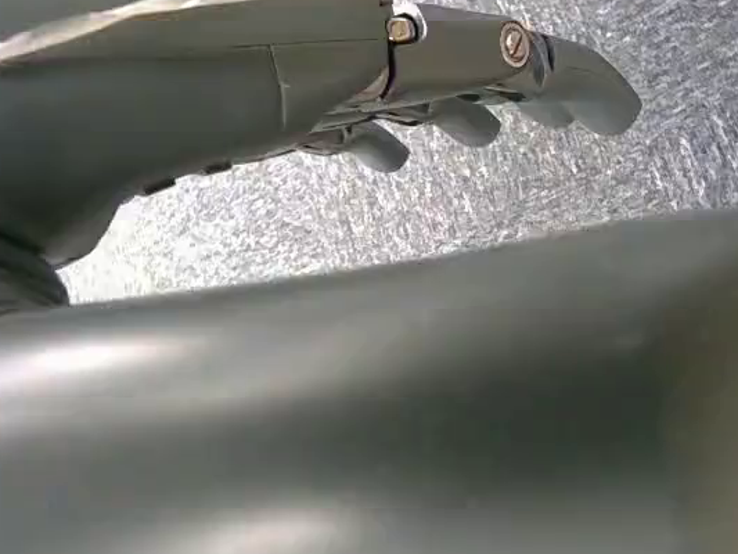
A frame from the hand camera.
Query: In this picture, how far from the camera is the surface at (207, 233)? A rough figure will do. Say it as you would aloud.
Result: one hundred seventeen centimetres
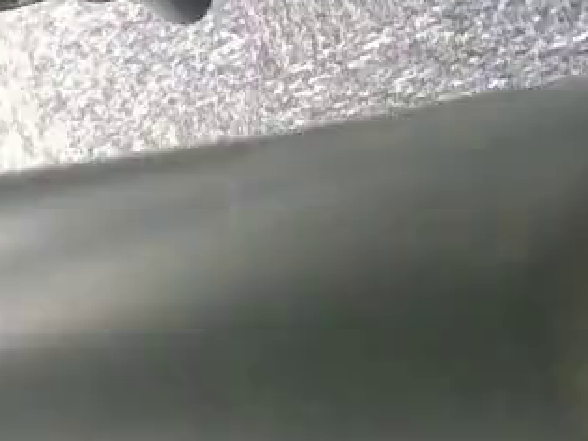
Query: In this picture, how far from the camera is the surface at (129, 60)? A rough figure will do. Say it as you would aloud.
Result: one hundred seven centimetres
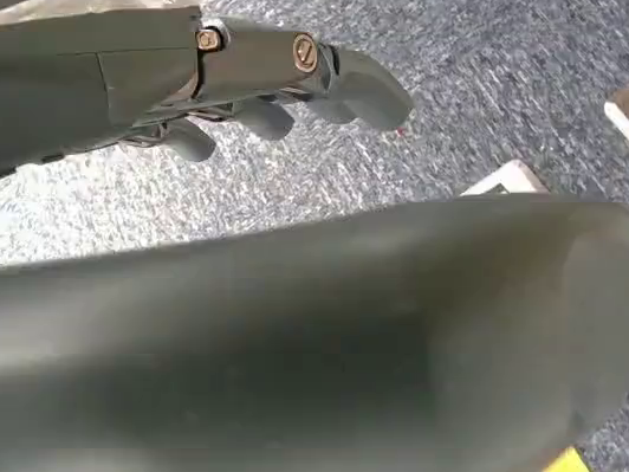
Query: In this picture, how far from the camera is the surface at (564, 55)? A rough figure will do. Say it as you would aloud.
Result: sixty-four centimetres
